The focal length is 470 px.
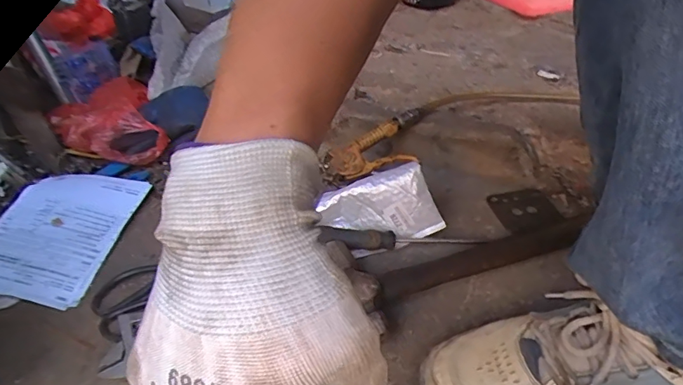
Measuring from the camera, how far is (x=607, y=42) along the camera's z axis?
0.708 ft

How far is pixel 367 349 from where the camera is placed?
0.588 feet

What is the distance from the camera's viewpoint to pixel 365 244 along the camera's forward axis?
564 mm

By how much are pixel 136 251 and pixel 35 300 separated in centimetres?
12.0

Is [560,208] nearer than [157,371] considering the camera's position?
No

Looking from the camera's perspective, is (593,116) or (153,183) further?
(153,183)

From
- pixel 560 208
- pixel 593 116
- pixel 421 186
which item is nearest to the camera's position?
pixel 593 116

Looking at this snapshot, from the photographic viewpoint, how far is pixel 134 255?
23.49 inches

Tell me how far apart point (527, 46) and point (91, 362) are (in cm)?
87.3

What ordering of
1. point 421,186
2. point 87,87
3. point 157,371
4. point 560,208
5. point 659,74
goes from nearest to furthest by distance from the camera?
point 157,371
point 659,74
point 421,186
point 560,208
point 87,87

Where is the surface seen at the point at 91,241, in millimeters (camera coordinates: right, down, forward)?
(-323, 63, 604)

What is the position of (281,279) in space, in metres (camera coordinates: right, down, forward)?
(-0.021, 0.031, 0.165)

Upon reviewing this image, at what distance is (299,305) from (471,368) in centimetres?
29.3

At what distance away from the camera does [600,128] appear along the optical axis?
0.258m

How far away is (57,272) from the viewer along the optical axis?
566 mm

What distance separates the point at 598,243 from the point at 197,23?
3.133ft

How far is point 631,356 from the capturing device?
0.352 m

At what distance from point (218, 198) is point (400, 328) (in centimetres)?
36.8

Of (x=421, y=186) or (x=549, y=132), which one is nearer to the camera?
(x=421, y=186)

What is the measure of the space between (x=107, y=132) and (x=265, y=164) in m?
0.604

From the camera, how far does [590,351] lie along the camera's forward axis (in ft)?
1.174

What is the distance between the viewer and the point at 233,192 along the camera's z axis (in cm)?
17.5

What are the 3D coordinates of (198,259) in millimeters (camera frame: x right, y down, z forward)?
(-52, 24, 171)
